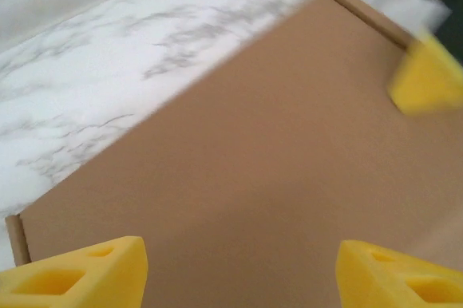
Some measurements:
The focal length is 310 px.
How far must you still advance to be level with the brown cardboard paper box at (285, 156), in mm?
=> Around 92 millimeters forward.
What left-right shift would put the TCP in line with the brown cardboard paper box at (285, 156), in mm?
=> Around 24 millimeters to the right.
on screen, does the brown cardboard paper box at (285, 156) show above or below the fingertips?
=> In the picture, the brown cardboard paper box at (285, 156) is above the fingertips.
